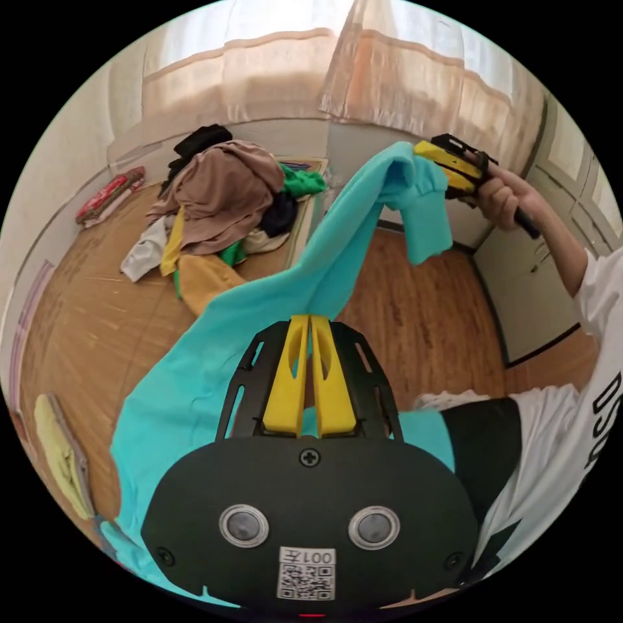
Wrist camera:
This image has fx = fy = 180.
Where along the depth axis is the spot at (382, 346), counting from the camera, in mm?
Around 962 millimetres.
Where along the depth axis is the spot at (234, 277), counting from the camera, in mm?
Around 348 millimetres.
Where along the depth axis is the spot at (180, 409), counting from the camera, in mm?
Around 201 millimetres.
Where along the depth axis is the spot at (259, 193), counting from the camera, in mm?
Around 383 millimetres.
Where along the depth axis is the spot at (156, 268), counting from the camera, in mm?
Around 390 millimetres.
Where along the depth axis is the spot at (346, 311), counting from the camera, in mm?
Around 1043 millimetres.
